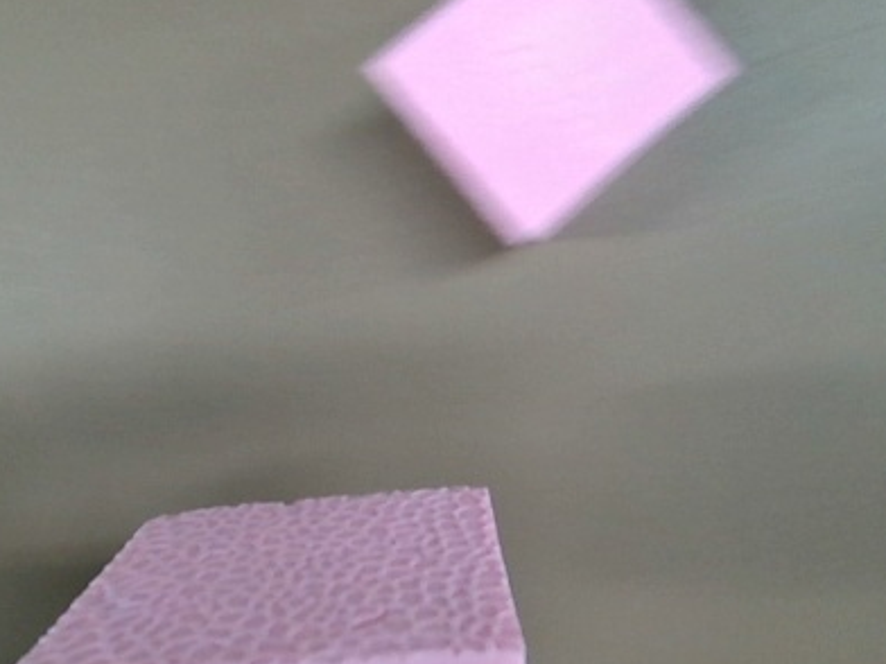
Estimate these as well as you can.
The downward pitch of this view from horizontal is 83°.
